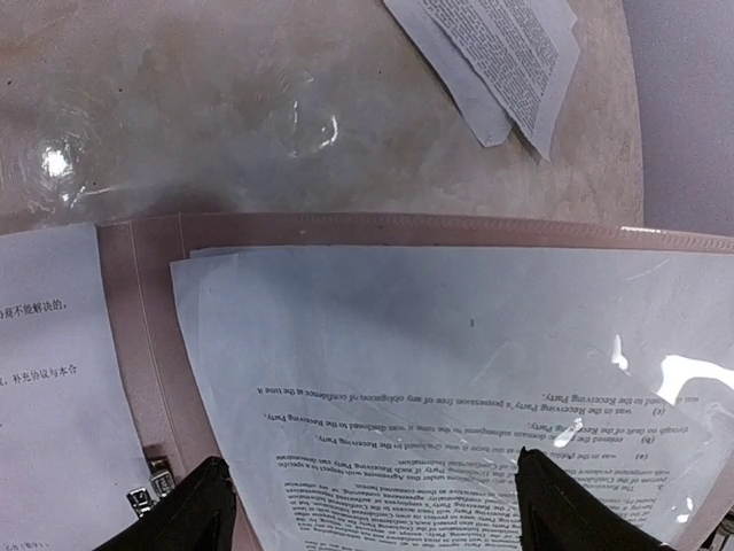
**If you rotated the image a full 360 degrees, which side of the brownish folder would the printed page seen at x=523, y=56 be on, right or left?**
right

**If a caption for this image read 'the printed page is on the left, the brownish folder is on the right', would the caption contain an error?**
yes

